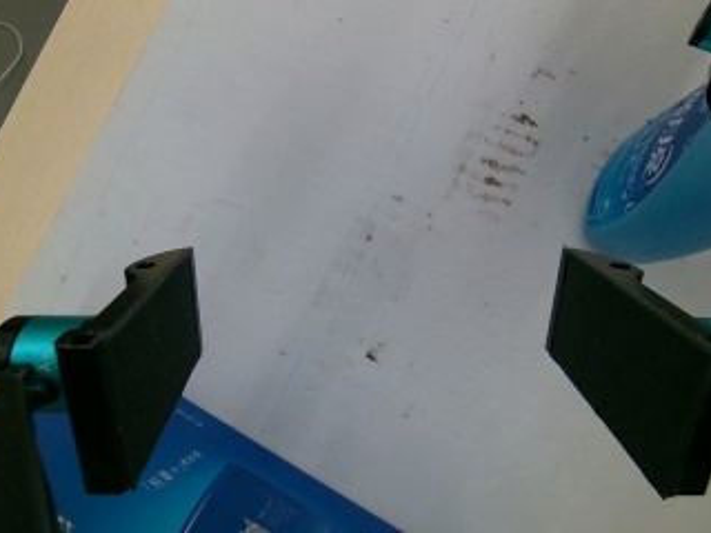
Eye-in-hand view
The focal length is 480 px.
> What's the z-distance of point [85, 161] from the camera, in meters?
0.336
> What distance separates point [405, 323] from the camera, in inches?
12.2
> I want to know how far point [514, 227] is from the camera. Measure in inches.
12.2
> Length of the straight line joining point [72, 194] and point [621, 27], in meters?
0.387
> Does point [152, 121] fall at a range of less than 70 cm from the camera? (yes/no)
Yes.
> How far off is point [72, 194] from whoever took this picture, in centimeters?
33.4
